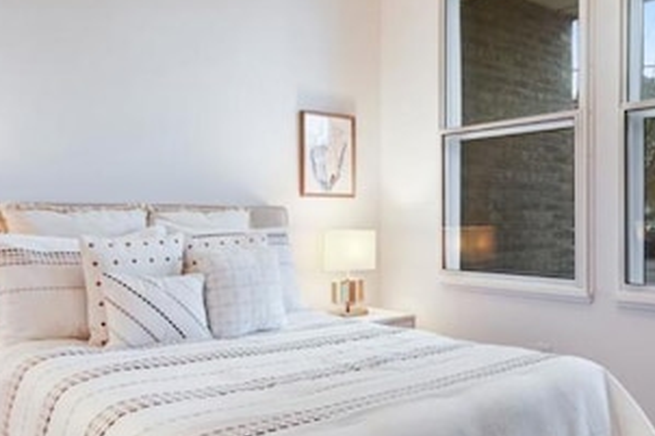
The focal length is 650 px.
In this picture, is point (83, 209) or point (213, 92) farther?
point (213, 92)

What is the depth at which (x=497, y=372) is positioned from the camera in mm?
1923

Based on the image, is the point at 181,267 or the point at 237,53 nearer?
the point at 181,267

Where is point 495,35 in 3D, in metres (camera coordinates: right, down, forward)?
(1.01, -1.09, 3.85)

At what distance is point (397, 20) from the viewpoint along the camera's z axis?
4.30 metres

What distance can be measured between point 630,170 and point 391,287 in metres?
1.78

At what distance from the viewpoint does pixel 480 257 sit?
3.88 meters

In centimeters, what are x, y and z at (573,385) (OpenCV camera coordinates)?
(74, 50, 189)

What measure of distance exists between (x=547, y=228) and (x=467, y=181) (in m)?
0.67

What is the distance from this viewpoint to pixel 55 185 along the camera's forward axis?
10.3 ft

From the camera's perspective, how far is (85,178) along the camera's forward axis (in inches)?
127

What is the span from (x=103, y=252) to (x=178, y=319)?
0.41 m

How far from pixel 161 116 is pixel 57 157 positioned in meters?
0.57

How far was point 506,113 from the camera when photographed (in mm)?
3724

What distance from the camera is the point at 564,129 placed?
3356 mm

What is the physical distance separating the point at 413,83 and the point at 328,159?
745 mm

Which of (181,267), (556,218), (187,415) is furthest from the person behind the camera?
(556,218)

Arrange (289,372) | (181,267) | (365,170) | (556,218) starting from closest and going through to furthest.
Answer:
(289,372)
(181,267)
(556,218)
(365,170)

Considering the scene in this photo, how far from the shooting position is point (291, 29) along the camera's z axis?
397 centimetres

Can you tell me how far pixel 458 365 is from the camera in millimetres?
2011

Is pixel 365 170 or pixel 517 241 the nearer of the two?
pixel 517 241

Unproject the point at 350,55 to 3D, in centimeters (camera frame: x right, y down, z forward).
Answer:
(16, -106, 425)

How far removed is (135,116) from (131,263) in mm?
1046
